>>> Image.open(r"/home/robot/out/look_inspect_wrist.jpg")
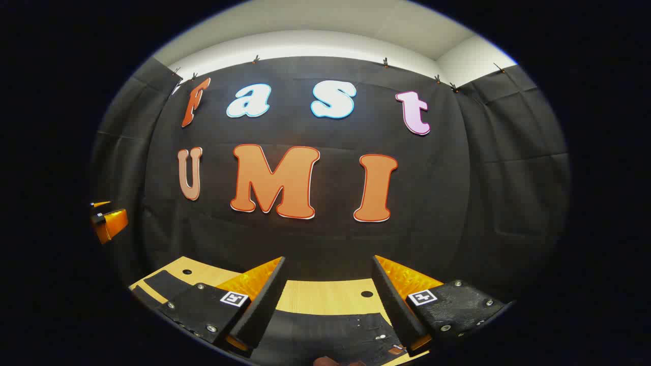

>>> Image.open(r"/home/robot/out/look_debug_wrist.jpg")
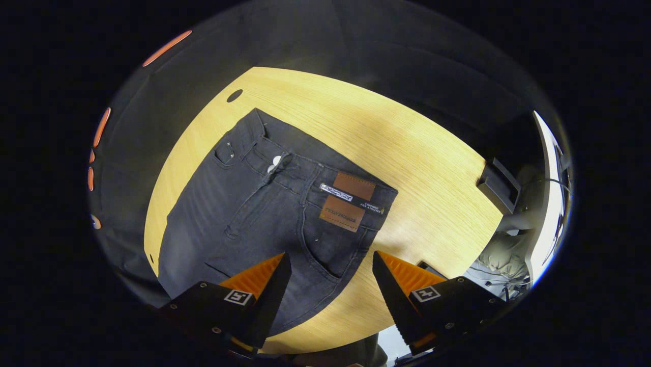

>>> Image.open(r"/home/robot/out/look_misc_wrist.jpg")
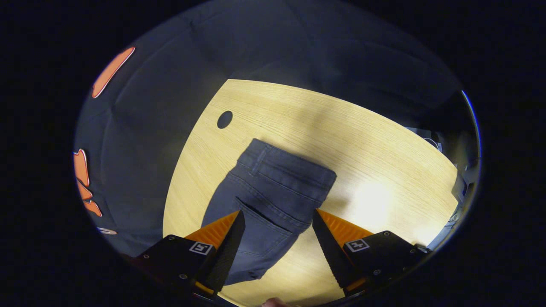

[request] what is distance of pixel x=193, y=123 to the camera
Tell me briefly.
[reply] It's 404 millimetres away.
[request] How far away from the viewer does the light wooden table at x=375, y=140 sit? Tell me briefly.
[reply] Roughly 177 millimetres.
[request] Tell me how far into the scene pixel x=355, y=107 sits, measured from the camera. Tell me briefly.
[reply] Maybe 204 millimetres.
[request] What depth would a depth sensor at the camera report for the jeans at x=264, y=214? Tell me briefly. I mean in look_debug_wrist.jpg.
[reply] I'd estimate 201 millimetres.
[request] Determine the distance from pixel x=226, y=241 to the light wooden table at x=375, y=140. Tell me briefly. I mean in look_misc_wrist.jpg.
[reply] Looks like 246 millimetres.
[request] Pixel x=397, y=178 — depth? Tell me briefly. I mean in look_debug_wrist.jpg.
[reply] That's 187 millimetres.
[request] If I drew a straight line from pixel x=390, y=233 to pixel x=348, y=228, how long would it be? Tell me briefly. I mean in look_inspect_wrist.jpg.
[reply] Straight line: 216 millimetres.
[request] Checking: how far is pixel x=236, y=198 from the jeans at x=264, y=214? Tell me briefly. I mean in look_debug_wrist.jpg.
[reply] I'd say 64 millimetres.
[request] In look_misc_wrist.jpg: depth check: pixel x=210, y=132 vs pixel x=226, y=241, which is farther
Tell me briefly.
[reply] The farther one is pixel x=210, y=132.
